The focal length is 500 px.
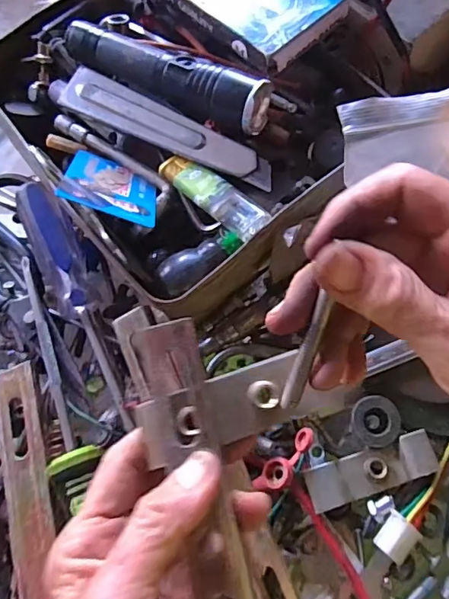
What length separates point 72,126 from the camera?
344 millimetres

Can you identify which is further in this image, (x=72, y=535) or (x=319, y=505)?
(x=319, y=505)

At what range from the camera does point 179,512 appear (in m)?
0.20

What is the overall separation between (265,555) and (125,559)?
0.351ft

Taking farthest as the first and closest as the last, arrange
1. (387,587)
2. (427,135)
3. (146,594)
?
1. (387,587)
2. (427,135)
3. (146,594)

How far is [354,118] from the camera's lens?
0.24 m

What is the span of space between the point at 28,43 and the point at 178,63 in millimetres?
133

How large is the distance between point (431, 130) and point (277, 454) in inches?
7.94

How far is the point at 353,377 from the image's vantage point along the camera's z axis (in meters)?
0.20

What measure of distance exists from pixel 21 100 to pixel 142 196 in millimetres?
135

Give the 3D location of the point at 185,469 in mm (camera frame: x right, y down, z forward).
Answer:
(-15, 67, 217)

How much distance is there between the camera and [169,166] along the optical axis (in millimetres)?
317

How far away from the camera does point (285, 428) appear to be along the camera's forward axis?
31.3cm

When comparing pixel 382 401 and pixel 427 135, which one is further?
pixel 382 401

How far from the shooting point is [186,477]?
0.21 metres

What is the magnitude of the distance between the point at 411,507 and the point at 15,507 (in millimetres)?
215

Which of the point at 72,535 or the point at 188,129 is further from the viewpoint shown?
the point at 188,129

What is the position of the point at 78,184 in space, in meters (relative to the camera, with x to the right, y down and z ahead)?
(-0.082, -0.067, 0.284)

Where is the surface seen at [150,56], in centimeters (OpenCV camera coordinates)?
(-4.7, -15.6, 30.4)

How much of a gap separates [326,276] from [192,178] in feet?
0.54

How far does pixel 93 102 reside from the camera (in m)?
0.33

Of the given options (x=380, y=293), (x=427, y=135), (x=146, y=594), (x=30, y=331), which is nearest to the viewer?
(x=380, y=293)

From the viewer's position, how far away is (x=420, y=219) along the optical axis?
0.17 meters
